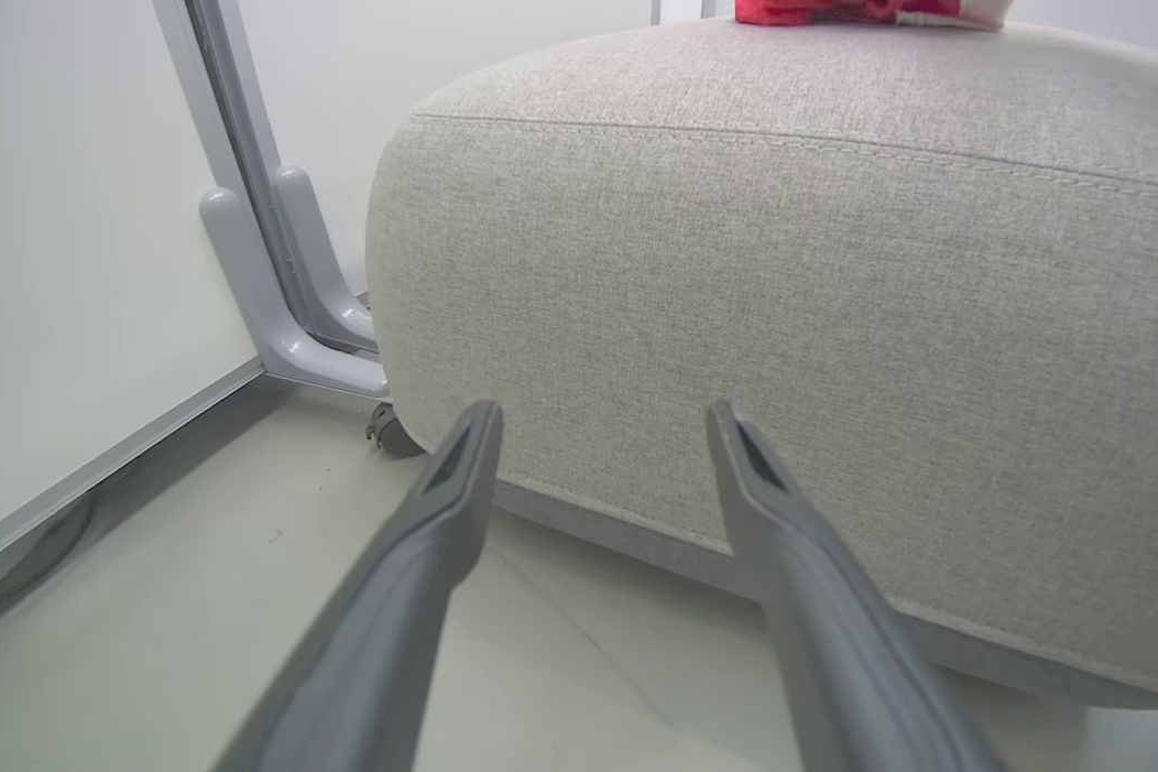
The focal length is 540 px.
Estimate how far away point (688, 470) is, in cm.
29.2
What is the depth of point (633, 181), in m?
0.24
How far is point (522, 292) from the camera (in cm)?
27.6
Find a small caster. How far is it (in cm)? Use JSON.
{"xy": [393, 447], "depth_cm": 54.5}
